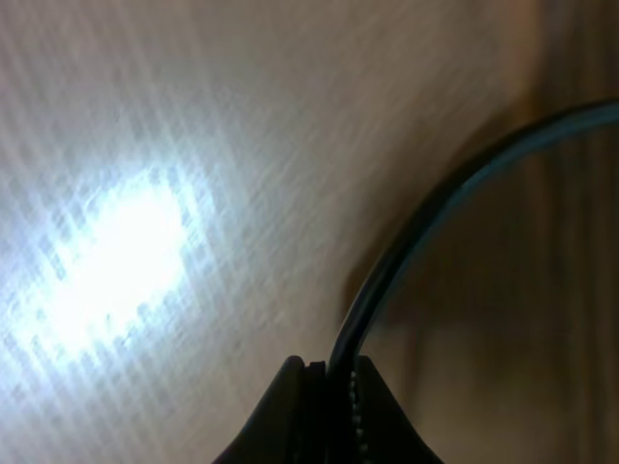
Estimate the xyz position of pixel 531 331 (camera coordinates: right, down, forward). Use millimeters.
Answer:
(62, 28, 113)

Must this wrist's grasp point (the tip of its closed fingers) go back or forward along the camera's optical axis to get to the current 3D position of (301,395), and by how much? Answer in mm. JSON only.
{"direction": "back", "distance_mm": 20}

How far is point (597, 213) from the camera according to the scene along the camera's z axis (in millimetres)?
103

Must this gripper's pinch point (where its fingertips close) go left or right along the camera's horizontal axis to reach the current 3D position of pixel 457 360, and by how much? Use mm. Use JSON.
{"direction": "right", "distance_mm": 39}

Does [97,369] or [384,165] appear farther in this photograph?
[97,369]

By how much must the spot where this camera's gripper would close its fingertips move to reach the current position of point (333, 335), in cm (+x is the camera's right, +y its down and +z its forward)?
(0.3, -0.5, 2.2)

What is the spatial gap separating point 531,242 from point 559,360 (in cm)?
3.7

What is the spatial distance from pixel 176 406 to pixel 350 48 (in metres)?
0.111

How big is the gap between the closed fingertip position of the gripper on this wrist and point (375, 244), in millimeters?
36

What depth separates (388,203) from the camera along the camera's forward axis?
10.6cm

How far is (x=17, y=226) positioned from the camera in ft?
0.371

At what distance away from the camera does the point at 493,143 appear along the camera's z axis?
10.0 centimetres

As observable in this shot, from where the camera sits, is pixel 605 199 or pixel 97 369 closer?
pixel 605 199

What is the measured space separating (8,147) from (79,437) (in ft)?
0.291

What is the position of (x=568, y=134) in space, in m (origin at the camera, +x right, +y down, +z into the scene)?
(0.062, -0.023, 0.097)

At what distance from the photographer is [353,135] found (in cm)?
10.2

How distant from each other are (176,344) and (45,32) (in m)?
0.085

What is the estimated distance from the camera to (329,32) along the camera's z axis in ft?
0.314

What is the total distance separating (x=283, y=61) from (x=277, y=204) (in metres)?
0.034

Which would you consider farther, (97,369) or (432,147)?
(97,369)

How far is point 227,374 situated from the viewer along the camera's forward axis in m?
0.123

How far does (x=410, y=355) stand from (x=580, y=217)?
58 mm

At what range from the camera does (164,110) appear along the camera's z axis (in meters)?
0.103

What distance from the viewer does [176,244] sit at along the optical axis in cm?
11.1

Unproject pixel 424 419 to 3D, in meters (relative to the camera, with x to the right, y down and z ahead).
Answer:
(0.035, 0.056, 0.124)
